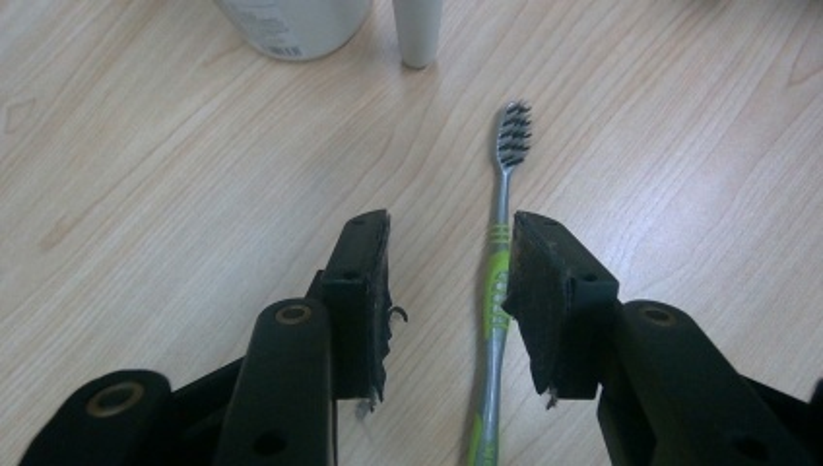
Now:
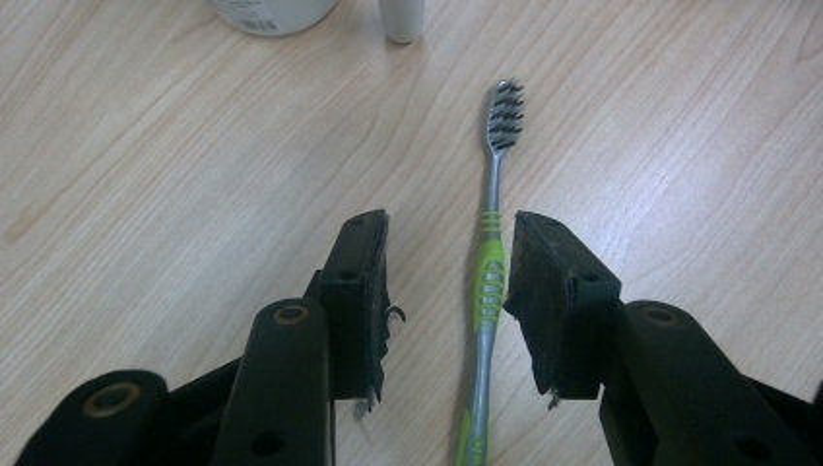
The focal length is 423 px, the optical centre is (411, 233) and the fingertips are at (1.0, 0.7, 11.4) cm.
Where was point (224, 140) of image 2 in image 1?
[248, 157]
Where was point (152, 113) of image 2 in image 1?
[182, 131]
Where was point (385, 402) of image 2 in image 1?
[389, 404]
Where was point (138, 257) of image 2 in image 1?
[164, 265]
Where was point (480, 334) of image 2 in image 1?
[490, 342]
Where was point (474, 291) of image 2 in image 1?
[485, 301]
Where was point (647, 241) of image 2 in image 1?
[650, 254]
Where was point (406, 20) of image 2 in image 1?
[421, 46]
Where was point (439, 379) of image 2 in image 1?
[450, 386]
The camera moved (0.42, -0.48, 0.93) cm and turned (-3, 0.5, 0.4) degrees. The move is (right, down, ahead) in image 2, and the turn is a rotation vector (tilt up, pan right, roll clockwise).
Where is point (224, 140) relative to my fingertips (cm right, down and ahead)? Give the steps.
Match in image 1: (248, 157)
Lens distortion: small
Without the rotation = (248, 157) rotated by (3, -0.5, -0.4) degrees = (241, 135)
Parallax in x = 241 - 224 = 17 px
Pixels from centre = 241 - 411 = -170 px
Depth = (focal length * move right - pixels from centre * move ahead) / parallax = (423 * 0.42 - (-170) * 0.93) / 17 = (177.66 - (-158.1)) / 17 = 335.76 / 17 = 19.8 cm
Right of the camera = (x - centre x) * depth / focal length = (224 - 411) * 19.8 / 423 = -8.8 cm
Down from the camera = (y - centre y) * depth / focal length = (140 - 233) * 19.8 / 423 = -4.4 cm
From the fingertips = (right, down, depth) - fingertips = (-8.8, -4.4, 19.8) - (1.0, 0.7, 11.4) = (-9.8, -5.1, 8.4) cm
If I closed now, would that point be between the fingertips? no
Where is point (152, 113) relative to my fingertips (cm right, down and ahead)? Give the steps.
Match in image 1: (182, 131)
Lens distortion: small
Without the rotation = (182, 131) rotated by (3, -0.5, -0.4) degrees = (173, 108)
Parallax in x = 173 - 152 = 21 px
Pixels from centre = 173 - 411 = -238 px
Depth = (focal length * move right - pixels from centre * move ahead) / parallax = (423 * 0.42 - (-238) * 0.93) / 21 = (177.66 - (-221.34)) / 21 = 399 / 21 = 19.0 cm
Right of the camera ~ -11.8 cm
Down from the camera ~ -5.4 cm
From the fingertips = (right, down, depth) - fingertips = (-11.8, -5.4, 19.0) - (1.0, 0.7, 11.4) = (-12.8, -6.1, 7.6) cm
If I closed now, would that point be between the fingertips? no
